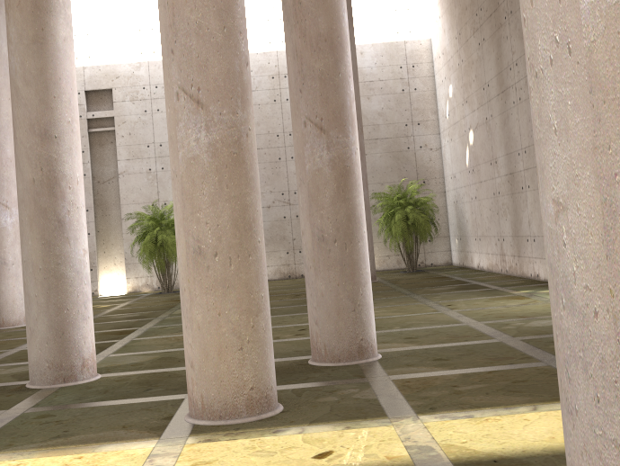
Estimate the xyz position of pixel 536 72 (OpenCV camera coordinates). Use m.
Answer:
(0.92, -0.65, 3.23)

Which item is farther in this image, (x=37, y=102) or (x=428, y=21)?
(x=428, y=21)

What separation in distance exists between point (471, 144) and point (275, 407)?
723 inches

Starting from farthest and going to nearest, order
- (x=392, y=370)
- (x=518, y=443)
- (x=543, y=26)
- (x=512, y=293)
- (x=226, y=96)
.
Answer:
(x=512, y=293)
(x=392, y=370)
(x=226, y=96)
(x=518, y=443)
(x=543, y=26)

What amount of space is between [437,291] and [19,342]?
905 centimetres

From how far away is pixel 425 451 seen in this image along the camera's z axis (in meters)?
5.54

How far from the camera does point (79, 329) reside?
380 inches

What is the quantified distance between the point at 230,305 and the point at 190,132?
1535mm

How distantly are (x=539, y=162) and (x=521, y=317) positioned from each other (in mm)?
9468

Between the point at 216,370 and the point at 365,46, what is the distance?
2334 centimetres

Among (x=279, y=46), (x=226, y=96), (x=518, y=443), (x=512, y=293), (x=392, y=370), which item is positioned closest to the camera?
(x=518, y=443)

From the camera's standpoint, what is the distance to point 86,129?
2834 cm

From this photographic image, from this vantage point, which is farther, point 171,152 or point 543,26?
point 171,152

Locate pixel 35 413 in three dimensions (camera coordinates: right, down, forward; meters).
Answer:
(-2.73, 1.79, 8.01)

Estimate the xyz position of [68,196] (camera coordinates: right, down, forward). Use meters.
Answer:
(-2.93, -0.44, 9.63)

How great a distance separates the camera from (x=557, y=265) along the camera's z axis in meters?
3.22

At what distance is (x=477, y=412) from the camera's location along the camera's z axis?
651 centimetres

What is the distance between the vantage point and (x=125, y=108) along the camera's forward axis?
28.4m

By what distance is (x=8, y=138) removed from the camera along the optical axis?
60.2 ft

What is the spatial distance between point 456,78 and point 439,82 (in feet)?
8.82

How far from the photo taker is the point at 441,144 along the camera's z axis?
28638 millimetres

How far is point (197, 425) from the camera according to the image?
272 inches

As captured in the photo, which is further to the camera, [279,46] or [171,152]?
[279,46]
